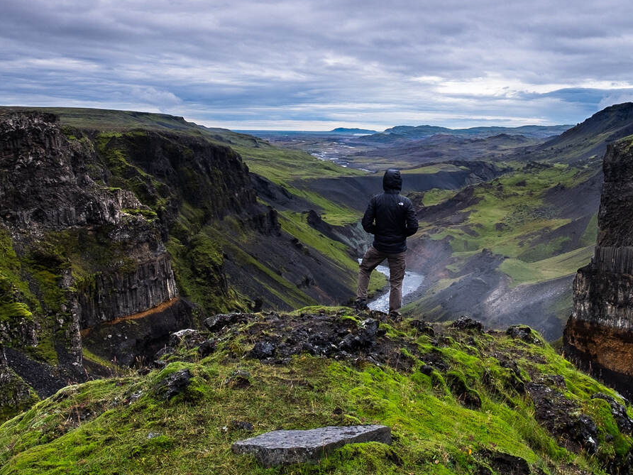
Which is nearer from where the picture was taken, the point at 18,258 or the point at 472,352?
the point at 472,352

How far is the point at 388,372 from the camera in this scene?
33.9 ft

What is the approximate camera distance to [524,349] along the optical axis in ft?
47.9

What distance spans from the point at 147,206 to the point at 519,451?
145 ft

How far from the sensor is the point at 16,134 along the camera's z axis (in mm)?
31129

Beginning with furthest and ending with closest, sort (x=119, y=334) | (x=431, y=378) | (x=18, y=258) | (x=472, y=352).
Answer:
(x=119, y=334), (x=18, y=258), (x=472, y=352), (x=431, y=378)

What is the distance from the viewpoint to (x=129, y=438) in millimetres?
7476

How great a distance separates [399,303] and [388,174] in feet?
11.5

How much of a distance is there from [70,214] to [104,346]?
748 centimetres

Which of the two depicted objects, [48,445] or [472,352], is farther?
[472,352]

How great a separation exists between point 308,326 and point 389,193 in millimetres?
4113

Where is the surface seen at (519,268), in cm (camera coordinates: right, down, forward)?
(2476, 375, 6640)

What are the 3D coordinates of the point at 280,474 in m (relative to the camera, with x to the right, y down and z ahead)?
(-0.37, 2.63, 6.38)

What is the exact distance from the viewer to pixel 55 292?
28616 mm

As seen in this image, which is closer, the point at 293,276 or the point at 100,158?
the point at 100,158

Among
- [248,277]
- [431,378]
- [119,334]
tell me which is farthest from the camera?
[248,277]

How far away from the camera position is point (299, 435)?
7.01 metres

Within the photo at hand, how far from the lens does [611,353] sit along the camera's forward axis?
100 feet

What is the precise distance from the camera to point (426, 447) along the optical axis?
23.9 ft

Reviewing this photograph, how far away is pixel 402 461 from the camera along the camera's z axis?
6.78 metres

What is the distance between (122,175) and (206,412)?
5424 centimetres

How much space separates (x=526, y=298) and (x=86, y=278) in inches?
1608

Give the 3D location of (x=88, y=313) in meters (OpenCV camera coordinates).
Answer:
(-12.05, 4.11, 32.40)
